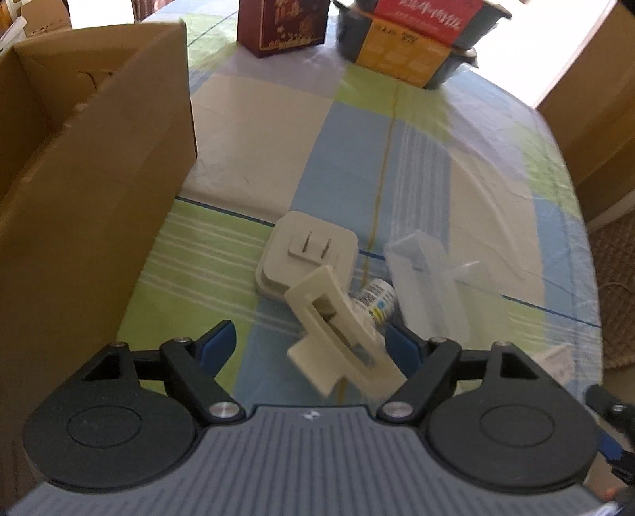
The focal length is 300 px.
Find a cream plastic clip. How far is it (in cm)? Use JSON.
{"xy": [341, 333], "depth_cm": 16.4}
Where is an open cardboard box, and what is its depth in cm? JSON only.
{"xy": [91, 170], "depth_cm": 10.2}
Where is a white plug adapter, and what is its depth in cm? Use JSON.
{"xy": [305, 254], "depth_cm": 18.9}
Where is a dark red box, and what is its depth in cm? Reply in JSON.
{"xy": [284, 24], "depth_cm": 27.7}
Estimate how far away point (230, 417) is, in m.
0.058
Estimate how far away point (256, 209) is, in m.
0.226
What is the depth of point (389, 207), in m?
0.252
